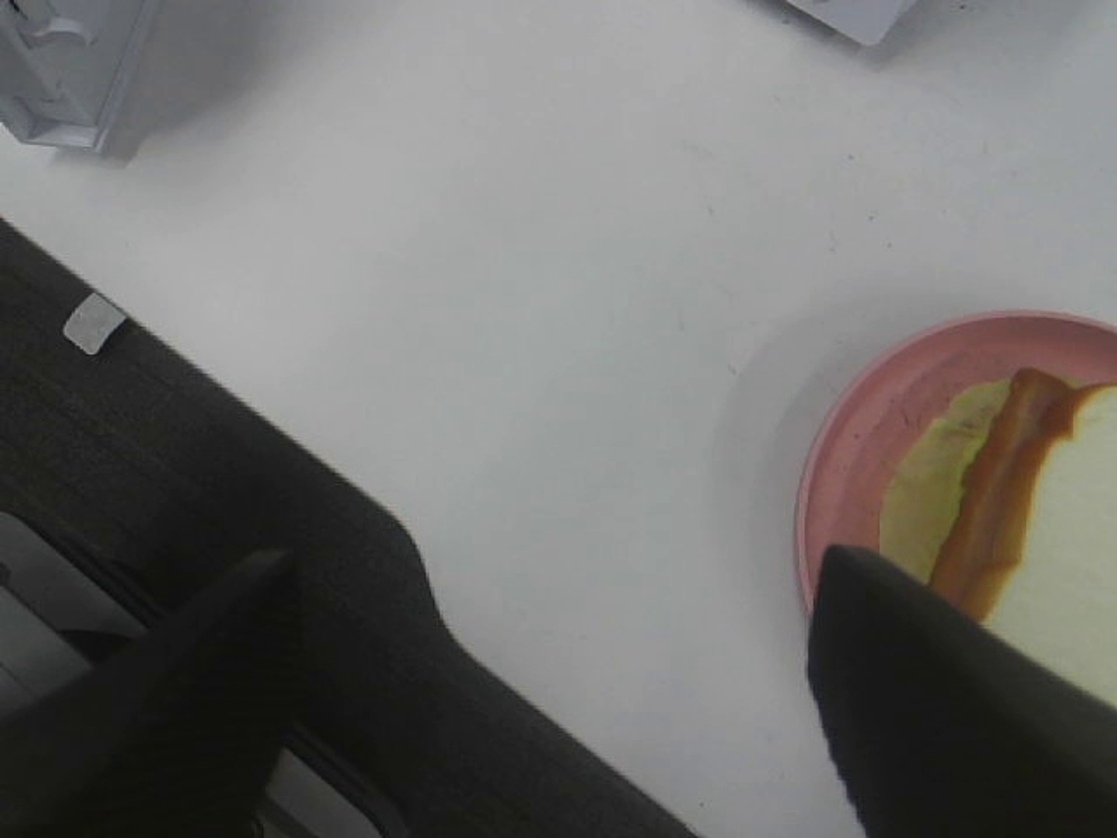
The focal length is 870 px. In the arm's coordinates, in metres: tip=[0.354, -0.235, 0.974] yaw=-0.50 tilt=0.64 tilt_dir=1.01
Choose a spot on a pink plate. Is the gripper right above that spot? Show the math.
Pink plate: at (910, 384)
Spot straight below the gripper: (516, 622)
Gap right in the image: about 0.163 m
Gap up in the image: about 0.097 m
Image right, in the arm's axes = (cos(yaw), sin(yaw)) = (cos(-0.50), sin(-0.50)) = (0.878, -0.479)
Image up, in the arm's axes = (-sin(yaw), cos(yaw)) = (0.479, 0.878)
Move = gap right * image right + gap up * image up = 0.163 * (0.878, -0.479) + 0.097 * (0.479, 0.878) = (0.190, 0.007) m
Goal = tip + move = (0.354, -0.235) + (0.190, 0.007) = (0.544, -0.228) m
Length of the move = sqrt(0.190^2 + 0.007^2) = 0.190 m
Lined up (within 0.02 m)? 0.190 >= 0.02, so no
